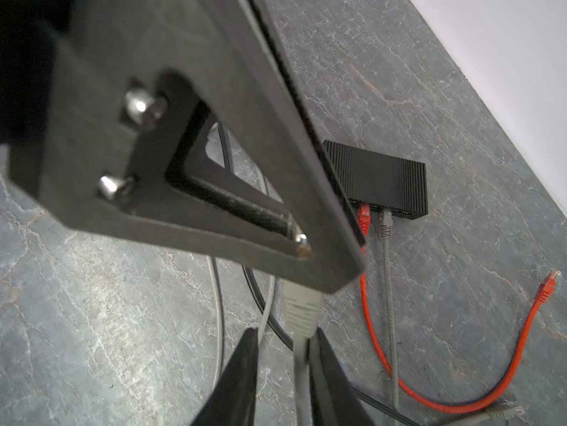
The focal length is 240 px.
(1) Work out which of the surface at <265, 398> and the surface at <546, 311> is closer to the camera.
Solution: surface at <265, 398>
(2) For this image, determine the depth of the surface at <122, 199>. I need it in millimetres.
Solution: 58
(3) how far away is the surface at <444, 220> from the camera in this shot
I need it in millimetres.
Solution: 329
